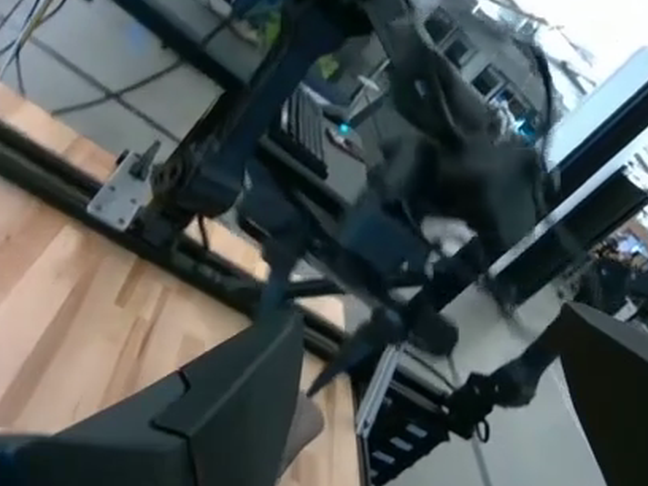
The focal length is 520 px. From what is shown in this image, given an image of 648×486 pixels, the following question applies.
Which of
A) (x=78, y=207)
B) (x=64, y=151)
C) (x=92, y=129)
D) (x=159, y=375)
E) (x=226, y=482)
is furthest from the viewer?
(x=92, y=129)

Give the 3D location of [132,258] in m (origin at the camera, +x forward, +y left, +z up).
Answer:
(0.680, 0.237, -0.019)

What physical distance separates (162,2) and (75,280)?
651 millimetres

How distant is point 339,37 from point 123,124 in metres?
2.385

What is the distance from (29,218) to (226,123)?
0.798 feet

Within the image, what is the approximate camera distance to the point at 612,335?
0.270 feet

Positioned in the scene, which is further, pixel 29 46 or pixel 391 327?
pixel 29 46

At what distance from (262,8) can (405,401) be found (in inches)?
31.30

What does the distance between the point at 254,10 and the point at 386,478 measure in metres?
0.934

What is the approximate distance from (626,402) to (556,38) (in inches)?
205.99

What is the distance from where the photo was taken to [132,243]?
27.00 inches

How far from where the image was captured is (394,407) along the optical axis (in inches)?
33.72

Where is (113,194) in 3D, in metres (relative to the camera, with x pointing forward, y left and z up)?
(0.705, 0.270, 0.063)

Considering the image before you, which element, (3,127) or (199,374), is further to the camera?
(3,127)

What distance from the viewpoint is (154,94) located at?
3098 millimetres

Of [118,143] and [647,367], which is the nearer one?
[647,367]

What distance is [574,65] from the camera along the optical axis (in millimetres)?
4385

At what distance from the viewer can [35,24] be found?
1.127 metres

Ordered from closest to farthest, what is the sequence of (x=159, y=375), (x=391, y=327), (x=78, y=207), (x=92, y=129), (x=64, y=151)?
(x=391, y=327) → (x=159, y=375) → (x=78, y=207) → (x=64, y=151) → (x=92, y=129)

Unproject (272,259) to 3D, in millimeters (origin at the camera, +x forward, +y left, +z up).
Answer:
(362, 34, -11)

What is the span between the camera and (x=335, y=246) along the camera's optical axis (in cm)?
36.3

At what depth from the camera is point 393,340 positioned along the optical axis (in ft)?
1.180

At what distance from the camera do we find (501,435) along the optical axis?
2.850 m
